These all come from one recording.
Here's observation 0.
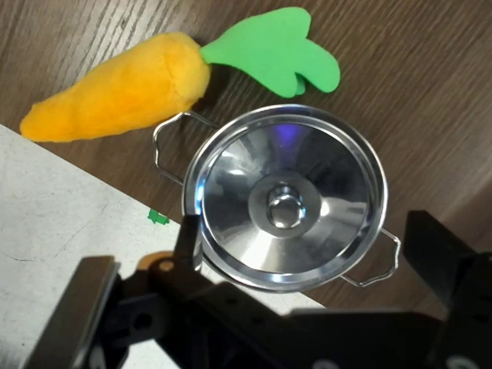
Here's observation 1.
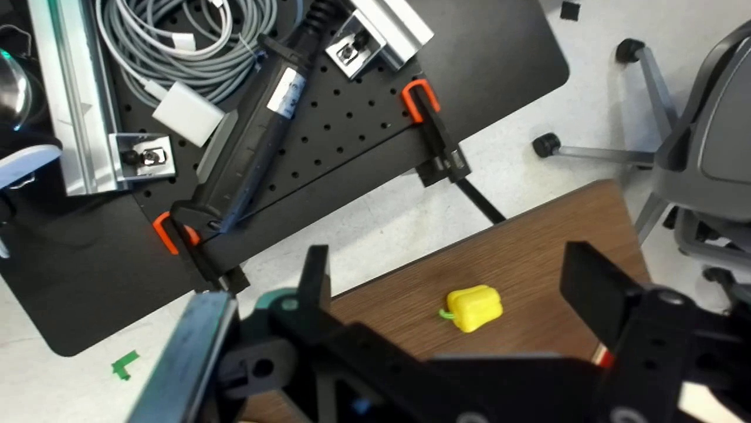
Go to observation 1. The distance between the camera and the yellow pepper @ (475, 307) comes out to 494 millimetres.
